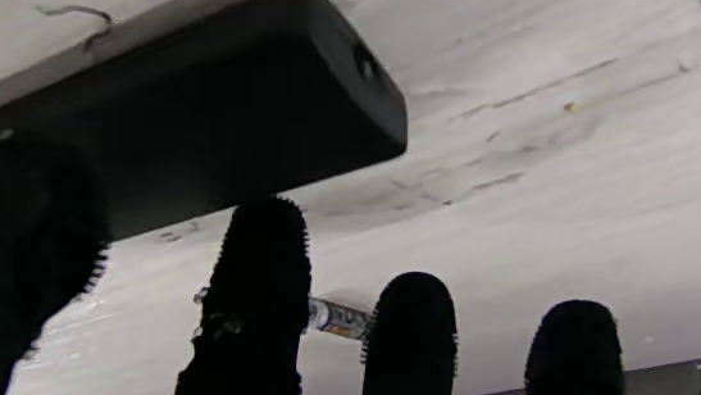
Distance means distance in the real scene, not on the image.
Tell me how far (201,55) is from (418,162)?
0.217ft

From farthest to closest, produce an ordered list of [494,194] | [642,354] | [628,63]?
[642,354] → [494,194] → [628,63]

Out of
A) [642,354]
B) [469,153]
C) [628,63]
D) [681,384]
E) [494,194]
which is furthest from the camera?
[681,384]

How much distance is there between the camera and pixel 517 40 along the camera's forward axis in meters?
0.117

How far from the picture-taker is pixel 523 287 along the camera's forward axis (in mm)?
247

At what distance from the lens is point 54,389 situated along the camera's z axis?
1.101ft

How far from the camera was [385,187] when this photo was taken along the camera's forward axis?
0.540 feet

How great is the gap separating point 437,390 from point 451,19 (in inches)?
2.63

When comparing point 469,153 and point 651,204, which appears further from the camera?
point 651,204

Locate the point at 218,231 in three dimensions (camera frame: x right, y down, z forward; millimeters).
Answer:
(-34, 9, 178)

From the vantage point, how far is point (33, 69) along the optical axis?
4.40 inches

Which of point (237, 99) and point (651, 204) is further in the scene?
point (651, 204)

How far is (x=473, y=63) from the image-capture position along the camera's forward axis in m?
0.122

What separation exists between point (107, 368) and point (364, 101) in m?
0.242

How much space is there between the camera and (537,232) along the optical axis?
0.200 m

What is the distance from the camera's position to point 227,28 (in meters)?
0.098

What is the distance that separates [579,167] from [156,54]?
0.103m

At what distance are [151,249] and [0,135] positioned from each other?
72 mm

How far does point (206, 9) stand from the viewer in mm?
104

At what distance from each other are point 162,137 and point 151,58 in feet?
0.045

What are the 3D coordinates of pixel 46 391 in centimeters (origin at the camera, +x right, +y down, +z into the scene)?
(-15.0, 9.6, 34.0)

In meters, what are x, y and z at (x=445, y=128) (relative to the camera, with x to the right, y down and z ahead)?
(0.019, -0.014, 0.142)

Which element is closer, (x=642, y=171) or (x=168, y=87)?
(x=168, y=87)
